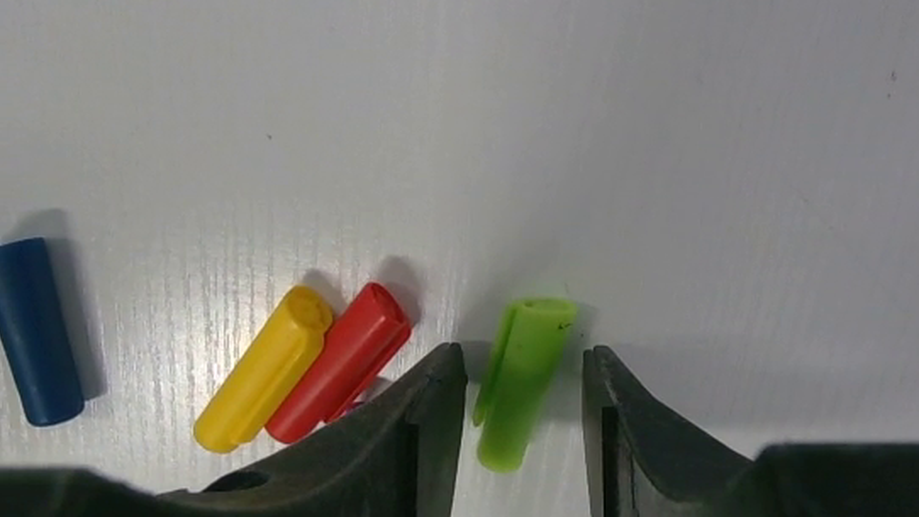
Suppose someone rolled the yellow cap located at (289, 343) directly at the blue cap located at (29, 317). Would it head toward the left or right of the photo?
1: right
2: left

2: left

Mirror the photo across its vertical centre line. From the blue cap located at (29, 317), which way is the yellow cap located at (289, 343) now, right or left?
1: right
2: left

2: left

